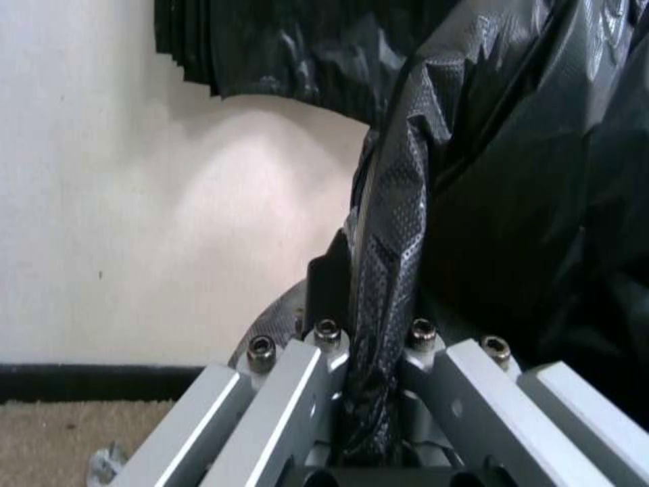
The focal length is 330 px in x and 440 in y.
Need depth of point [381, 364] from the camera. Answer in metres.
Approximately 0.097 m.
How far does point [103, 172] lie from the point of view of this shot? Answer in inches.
Approximately 13.9 in.
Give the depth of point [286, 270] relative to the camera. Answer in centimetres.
Approximately 46.4 cm.
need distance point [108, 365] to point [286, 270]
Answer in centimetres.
Approximately 26.7 cm.
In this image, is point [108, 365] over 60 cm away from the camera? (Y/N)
N.
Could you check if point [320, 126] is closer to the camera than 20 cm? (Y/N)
N.
